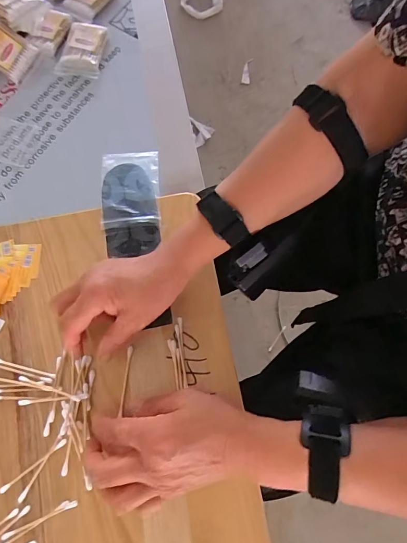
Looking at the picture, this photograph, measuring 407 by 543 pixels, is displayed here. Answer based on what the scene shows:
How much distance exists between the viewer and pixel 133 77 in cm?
54.0

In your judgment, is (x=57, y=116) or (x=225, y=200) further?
(x=57, y=116)

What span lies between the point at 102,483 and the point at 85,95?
495 millimetres

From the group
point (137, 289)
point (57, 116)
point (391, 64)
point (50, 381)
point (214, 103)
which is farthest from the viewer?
point (214, 103)

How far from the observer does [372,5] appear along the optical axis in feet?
3.492

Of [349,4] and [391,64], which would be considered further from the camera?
[349,4]

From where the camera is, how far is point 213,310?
1.210ft

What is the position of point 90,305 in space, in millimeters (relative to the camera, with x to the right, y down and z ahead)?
(-95, 28, 299)

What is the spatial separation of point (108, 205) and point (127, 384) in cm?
19.6

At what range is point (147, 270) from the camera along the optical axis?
1.045ft

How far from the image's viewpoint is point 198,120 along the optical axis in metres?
1.029

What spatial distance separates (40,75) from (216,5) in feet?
3.012

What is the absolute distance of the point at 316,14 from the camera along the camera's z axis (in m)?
1.120

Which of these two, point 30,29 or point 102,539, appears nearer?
point 102,539

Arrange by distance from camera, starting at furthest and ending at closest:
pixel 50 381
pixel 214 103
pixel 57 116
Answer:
pixel 214 103 → pixel 57 116 → pixel 50 381

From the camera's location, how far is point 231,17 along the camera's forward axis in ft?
3.756

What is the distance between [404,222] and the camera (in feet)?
1.008

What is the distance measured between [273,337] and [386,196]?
0.580 m

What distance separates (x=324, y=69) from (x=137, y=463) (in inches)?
45.69

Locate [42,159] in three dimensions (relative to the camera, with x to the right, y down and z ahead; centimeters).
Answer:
(-22.7, -15.9, 49.3)

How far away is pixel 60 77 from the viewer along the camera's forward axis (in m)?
0.514

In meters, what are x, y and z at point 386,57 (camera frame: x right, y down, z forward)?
(0.122, -0.143, 0.234)

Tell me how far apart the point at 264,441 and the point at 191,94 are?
1.019 m
